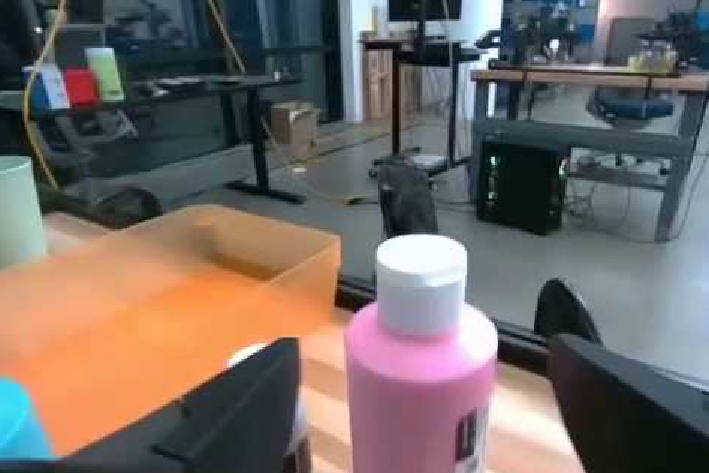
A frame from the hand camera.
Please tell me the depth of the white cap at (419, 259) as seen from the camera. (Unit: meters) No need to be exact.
0.14 m
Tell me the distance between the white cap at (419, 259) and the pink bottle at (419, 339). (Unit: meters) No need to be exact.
0.02 m
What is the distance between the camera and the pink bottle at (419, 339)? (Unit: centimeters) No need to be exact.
14 cm
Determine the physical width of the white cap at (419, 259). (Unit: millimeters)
25 mm
